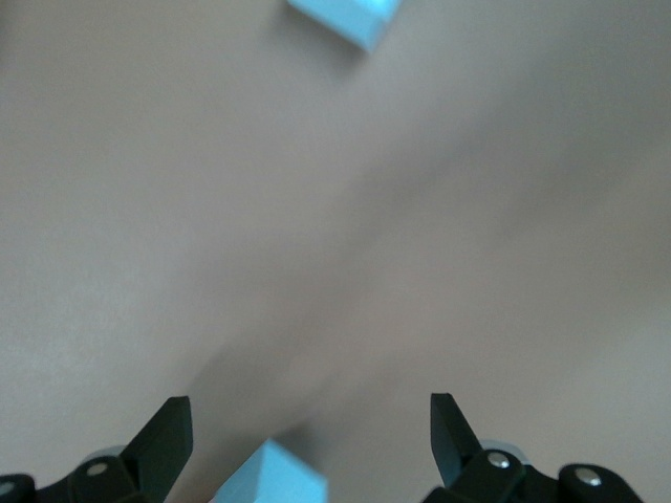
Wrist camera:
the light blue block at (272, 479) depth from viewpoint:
281 mm
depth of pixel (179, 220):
267 mm
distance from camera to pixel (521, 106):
265 mm
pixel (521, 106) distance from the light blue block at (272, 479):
305 mm
